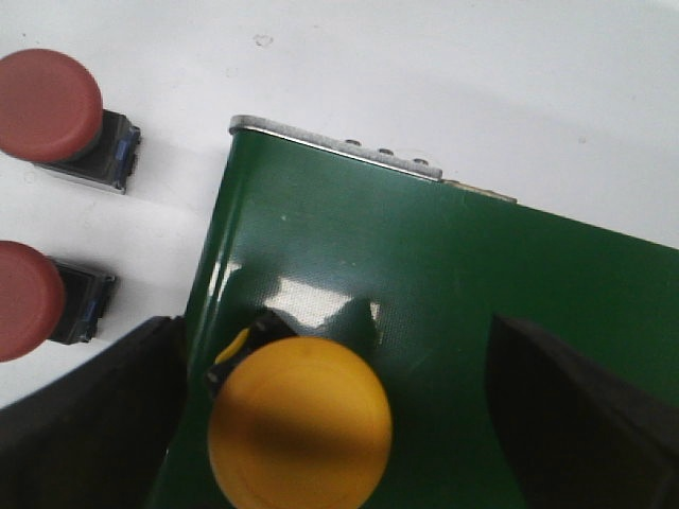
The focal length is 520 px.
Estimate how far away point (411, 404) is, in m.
0.188
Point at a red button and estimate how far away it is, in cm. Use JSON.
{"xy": [50, 95], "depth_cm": 17.3}
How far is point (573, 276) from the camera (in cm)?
20.4
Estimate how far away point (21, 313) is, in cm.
16.3
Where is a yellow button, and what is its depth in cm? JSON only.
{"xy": [300, 429], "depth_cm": 10.9}
